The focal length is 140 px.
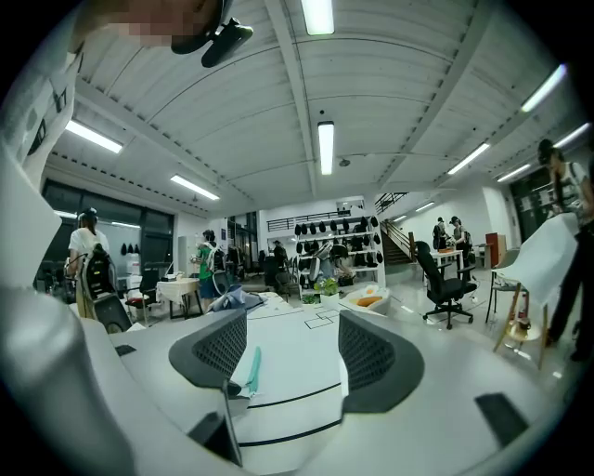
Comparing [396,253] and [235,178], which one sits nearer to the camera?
[235,178]

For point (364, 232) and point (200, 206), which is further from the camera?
point (200, 206)

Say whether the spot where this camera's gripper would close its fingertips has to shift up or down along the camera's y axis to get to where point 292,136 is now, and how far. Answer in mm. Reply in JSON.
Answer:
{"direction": "up", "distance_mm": 1691}

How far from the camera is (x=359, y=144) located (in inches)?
81.59

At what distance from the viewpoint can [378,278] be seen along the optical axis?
308.9cm

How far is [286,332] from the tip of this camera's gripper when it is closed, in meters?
0.423

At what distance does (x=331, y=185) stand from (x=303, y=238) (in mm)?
1721

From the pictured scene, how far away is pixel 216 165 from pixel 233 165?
321 millimetres

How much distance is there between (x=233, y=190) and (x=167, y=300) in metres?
3.010

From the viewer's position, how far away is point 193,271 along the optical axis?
3.294m

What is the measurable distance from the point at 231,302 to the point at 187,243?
10.800 feet

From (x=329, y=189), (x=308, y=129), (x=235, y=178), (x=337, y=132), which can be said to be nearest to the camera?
(x=308, y=129)

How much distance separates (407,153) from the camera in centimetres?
190.6

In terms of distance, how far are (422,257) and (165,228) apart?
559.0 centimetres

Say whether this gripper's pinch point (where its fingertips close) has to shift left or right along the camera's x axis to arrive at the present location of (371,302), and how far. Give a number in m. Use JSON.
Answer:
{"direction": "right", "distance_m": 1.091}

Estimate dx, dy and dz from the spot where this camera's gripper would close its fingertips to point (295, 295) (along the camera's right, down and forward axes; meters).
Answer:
(0.070, 1.286, 3.289)

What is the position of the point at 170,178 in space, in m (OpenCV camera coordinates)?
(-2.624, -1.369, 2.264)

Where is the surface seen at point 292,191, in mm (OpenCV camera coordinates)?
(-8, -1412, 3747)

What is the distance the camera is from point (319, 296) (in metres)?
0.636

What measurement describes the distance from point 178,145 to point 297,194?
3044mm

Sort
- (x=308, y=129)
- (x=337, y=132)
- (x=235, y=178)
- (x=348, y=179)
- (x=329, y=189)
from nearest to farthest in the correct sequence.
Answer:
(x=308, y=129)
(x=337, y=132)
(x=235, y=178)
(x=348, y=179)
(x=329, y=189)

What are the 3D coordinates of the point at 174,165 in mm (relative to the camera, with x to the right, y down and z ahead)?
(-2244, -1435, 1968)

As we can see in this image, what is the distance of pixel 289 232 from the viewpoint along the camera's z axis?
5.266 m

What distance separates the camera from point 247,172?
2688 mm

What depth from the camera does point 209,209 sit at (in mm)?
4149

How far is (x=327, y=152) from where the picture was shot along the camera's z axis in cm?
183.9

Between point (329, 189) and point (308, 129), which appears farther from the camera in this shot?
point (329, 189)
